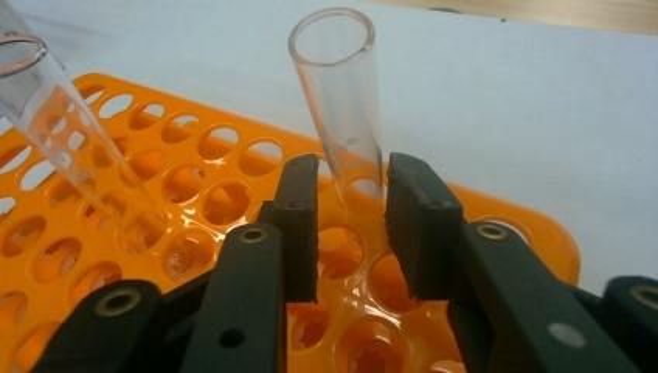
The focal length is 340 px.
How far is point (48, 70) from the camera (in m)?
0.07
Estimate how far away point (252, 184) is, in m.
0.13
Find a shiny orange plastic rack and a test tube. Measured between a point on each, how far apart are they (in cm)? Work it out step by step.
Shiny orange plastic rack: at (207, 157), depth ≈ 14.0 cm
Test tube: at (44, 108), depth ≈ 7.3 cm
Gap across the image ≈ 1.3 cm
Depth gap = 14.0 - 7.3 = 6.7 cm
Distance = √(gap across the image² + depth gap²) = √(1.3² + 6.7²) = 6.8 cm
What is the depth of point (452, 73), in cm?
21.7
